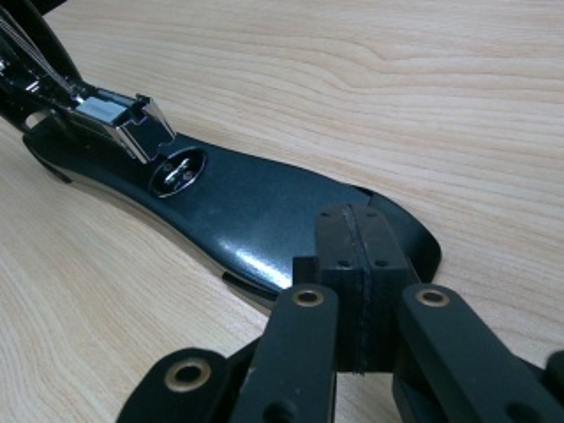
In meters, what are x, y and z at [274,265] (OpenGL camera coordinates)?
(-0.002, -0.017, -0.121)

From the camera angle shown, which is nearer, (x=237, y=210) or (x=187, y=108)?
(x=237, y=210)

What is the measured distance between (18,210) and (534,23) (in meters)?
0.284

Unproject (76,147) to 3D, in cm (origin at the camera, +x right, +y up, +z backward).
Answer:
(-10.3, 3.2, -20.1)

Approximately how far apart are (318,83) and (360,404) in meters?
0.157

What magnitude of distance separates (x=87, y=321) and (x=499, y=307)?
146 mm

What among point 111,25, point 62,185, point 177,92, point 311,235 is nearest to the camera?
point 311,235

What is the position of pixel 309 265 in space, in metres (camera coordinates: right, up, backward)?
(0.006, -0.012, -0.088)

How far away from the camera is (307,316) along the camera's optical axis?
2.46 inches

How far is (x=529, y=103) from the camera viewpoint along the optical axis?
14.6cm

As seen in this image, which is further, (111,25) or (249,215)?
(111,25)

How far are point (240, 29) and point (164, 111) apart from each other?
0.299 feet

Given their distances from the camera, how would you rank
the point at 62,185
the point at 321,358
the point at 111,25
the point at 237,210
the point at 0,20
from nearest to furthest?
the point at 321,358 → the point at 237,210 → the point at 0,20 → the point at 62,185 → the point at 111,25

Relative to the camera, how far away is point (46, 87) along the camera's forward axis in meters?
0.188

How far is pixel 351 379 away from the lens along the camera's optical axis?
97 mm

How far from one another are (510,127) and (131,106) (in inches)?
5.79

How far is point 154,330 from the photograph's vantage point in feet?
0.459

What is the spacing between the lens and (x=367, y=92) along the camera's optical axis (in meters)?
0.184

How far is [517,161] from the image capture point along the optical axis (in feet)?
0.432

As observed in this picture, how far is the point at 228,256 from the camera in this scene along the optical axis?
0.430 feet

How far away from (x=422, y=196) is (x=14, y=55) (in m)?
0.198

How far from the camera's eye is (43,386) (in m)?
0.141

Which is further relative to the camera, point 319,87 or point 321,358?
point 319,87
